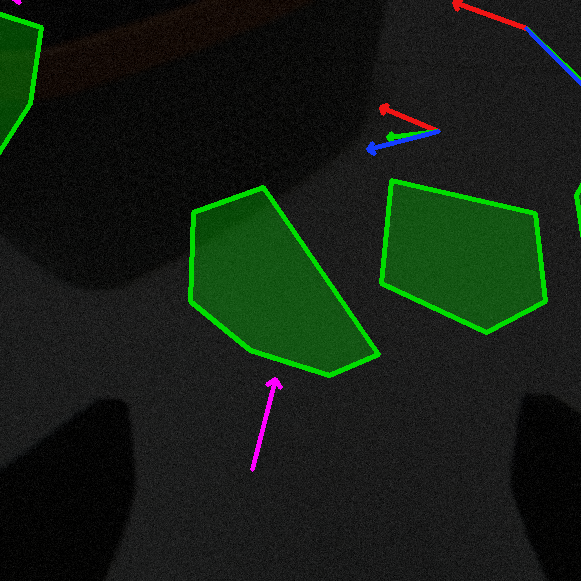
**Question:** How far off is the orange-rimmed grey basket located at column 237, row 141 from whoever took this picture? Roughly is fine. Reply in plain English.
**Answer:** Roughly 0.46 m from the viewpoint.

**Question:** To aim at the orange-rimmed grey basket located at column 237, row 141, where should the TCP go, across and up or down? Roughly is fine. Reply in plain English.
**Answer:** Shift 0.06 m left and 0.00 m up.

